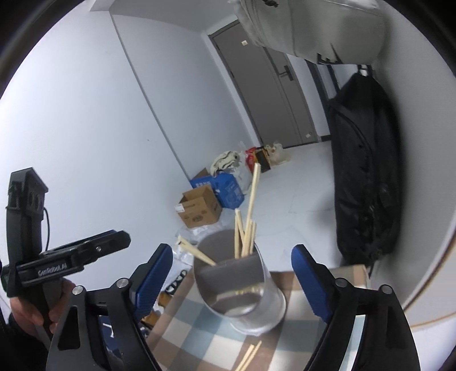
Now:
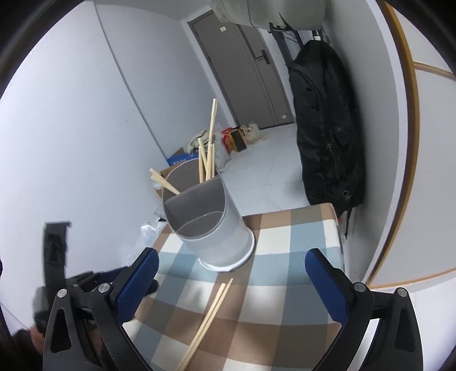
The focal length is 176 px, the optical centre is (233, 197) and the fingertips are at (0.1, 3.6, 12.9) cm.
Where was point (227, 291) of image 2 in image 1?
[255, 354]
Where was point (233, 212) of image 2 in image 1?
[270, 288]
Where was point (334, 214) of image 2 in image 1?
[366, 278]
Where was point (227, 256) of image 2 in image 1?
[259, 325]
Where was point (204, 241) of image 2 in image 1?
[239, 316]
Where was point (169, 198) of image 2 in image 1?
[203, 268]
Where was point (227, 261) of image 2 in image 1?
[257, 328]
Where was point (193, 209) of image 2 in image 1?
[229, 282]
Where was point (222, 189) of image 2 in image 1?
[260, 268]
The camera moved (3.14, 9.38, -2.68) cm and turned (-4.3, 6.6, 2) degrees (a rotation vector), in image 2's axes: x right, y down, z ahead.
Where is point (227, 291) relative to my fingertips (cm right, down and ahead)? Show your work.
In image 1: (255, 354)
Lens distortion: too large to triangulate
Depth: about 26.1 cm
Right of the camera: about -0.9 cm
Down from the camera: about 15.5 cm
From the fingertips = (right, down, depth) - fingertips = (-0.9, 15.5, 26.1) - (0.1, 3.6, 12.9) = (-1.0, 11.9, 13.2) cm
Between the fingers? no
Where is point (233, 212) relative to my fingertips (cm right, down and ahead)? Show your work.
In image 1: (270, 288)
Lens distortion: too large to triangulate
Depth: about 26.8 cm
Right of the camera = (x - centre x) * depth / focal length = (233 - 233) * 26.8 / 176 = 0.0 cm
Down from the camera = (y - centre y) * depth / focal length = (212 - 197) * 26.8 / 176 = 2.3 cm
From the fingertips = (right, down, depth) - fingertips = (0.0, 2.3, 26.8) - (0.1, 3.6, 12.9) = (-0.1, -1.3, 13.9) cm
Between the fingers? no
